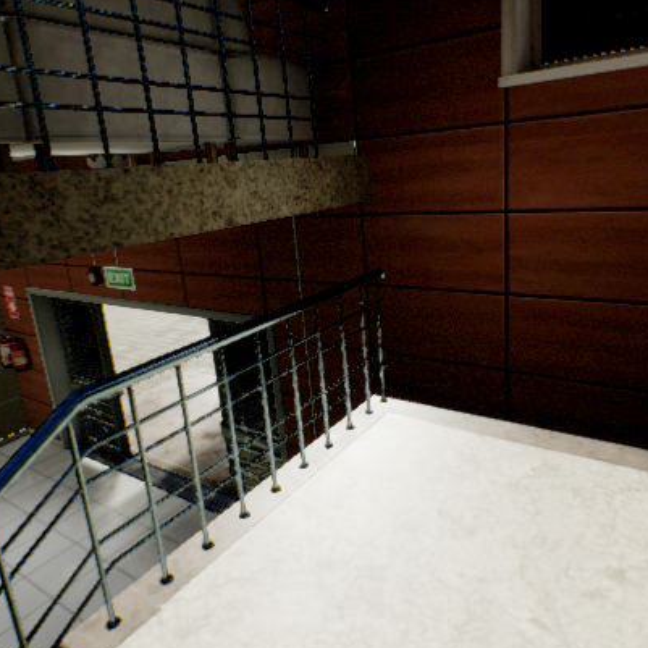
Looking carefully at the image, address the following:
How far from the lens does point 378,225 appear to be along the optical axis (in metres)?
3.49

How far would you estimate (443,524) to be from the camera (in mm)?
2502

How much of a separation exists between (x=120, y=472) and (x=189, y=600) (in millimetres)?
4851

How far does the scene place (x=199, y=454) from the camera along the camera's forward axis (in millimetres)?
6805

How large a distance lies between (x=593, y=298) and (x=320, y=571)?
6.60ft

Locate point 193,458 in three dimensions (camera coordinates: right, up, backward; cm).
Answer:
(-58, -60, -239)

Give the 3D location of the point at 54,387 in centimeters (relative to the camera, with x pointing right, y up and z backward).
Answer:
(-357, -81, -709)

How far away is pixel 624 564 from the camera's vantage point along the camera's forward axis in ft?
7.06

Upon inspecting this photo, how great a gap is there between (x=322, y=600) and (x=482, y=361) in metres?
1.79

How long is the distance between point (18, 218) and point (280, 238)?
2.44m

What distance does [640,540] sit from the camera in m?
2.27

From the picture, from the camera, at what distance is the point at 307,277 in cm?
399

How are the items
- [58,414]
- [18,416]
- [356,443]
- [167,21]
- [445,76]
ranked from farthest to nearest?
[18,416] → [356,443] → [445,76] → [167,21] → [58,414]

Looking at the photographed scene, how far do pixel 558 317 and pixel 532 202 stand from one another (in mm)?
684

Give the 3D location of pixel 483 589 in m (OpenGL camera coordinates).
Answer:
(0.65, -1.06, -2.12)

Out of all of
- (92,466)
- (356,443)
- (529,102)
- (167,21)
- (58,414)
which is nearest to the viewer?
(58,414)

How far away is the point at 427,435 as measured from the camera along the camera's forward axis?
3.29 metres

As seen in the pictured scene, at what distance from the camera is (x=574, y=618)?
6.38 feet

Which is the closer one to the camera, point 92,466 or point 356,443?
point 356,443

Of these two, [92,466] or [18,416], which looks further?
[18,416]

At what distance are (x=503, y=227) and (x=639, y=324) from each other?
0.90 m

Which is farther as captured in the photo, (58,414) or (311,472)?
(311,472)

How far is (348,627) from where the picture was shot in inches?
79.5
